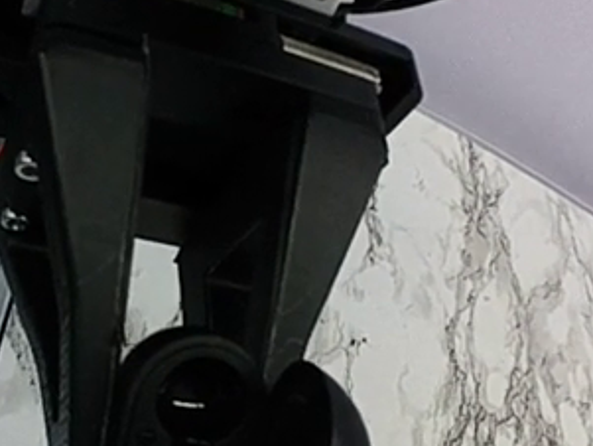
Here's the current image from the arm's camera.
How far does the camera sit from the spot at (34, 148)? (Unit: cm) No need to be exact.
Seen from the camera, the spot at (34, 148) lies at a depth of 11 cm.

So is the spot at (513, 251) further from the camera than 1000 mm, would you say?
No

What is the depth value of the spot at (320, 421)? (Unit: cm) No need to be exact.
In this image, the depth of the spot at (320, 421) is roughly 10 cm.

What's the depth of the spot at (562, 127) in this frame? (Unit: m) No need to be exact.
The spot at (562, 127) has a depth from the camera of 0.71 m.

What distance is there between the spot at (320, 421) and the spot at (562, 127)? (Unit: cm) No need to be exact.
In the real scene, the spot at (320, 421) and the spot at (562, 127) are separated by 70 cm, point to point.

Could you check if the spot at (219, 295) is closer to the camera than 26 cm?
Yes

